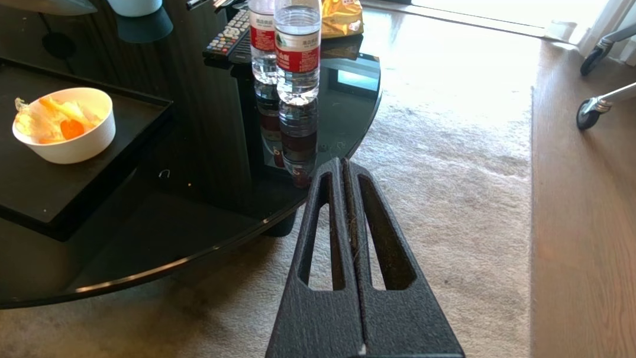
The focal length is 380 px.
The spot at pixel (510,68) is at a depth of 149.5 centimetres.
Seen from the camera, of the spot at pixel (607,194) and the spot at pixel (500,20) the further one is the spot at pixel (500,20).
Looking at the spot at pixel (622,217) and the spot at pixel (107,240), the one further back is the spot at pixel (622,217).
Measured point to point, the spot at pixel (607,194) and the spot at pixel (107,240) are 124.5 centimetres apart.
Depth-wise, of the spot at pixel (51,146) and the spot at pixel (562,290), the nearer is the spot at pixel (51,146).
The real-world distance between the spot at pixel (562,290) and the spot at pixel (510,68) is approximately 95.2 centimetres.
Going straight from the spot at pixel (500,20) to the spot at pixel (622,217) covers 115.9 centimetres.
